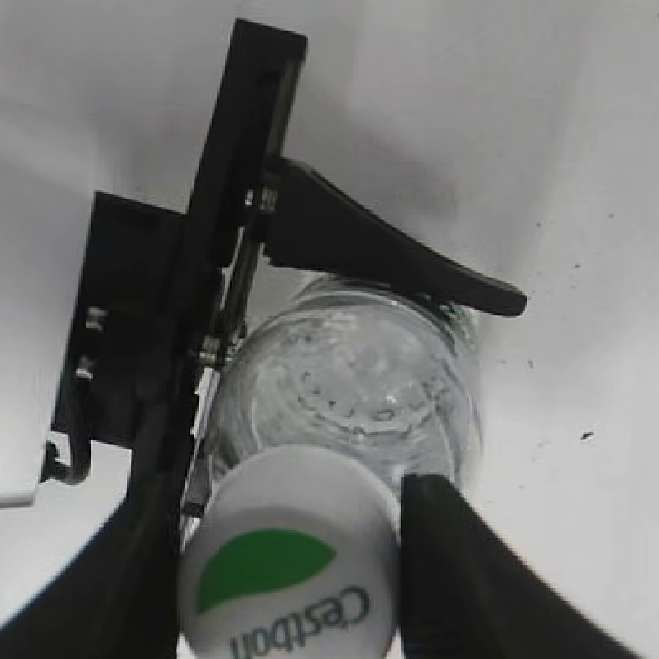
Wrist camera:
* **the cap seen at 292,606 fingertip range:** 2.1 centimeters.
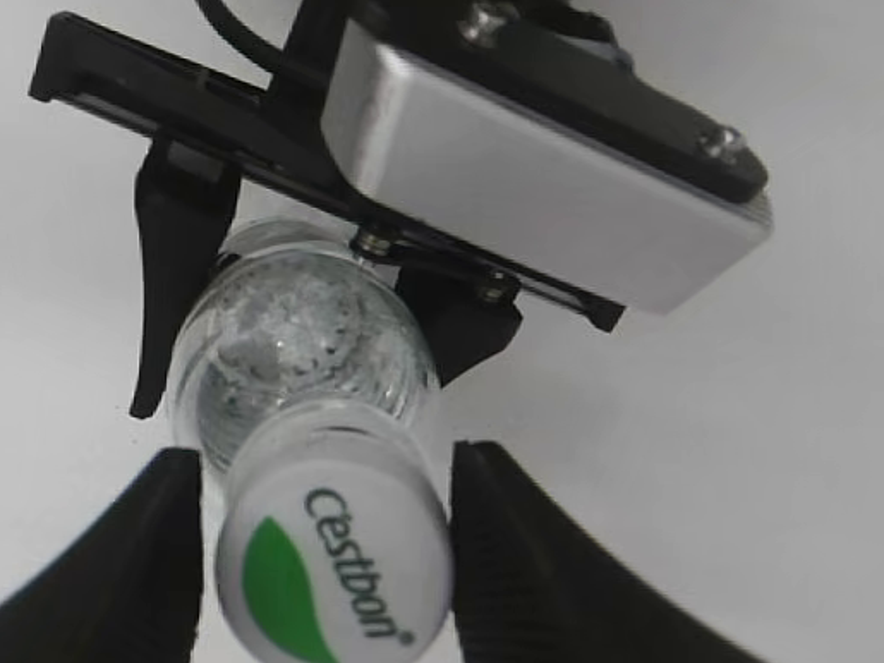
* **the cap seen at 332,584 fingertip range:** 1.6 centimeters.
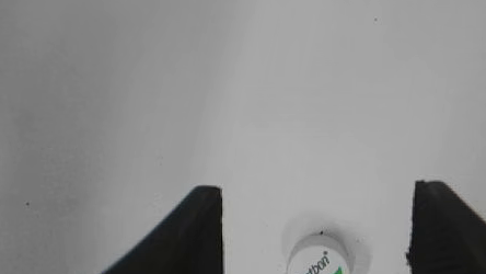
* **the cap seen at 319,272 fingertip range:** 14.3 centimeters.
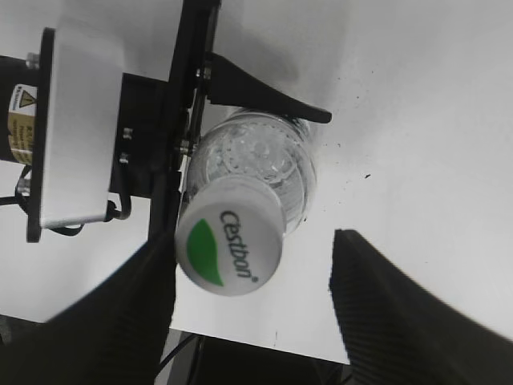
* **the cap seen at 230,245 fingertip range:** 1.2 centimeters.
